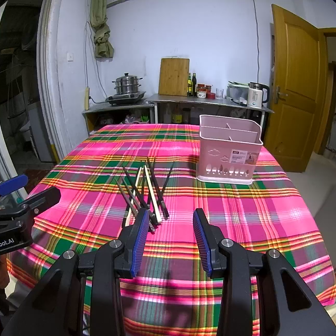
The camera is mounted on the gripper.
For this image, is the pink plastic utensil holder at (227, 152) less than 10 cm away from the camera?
no
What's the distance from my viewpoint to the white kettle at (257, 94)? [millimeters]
1140 mm
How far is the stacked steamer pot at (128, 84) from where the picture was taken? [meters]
1.371 m
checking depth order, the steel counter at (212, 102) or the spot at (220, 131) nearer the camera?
the spot at (220, 131)
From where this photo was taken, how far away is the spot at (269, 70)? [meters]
1.324 m
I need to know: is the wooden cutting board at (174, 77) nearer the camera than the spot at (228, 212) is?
no
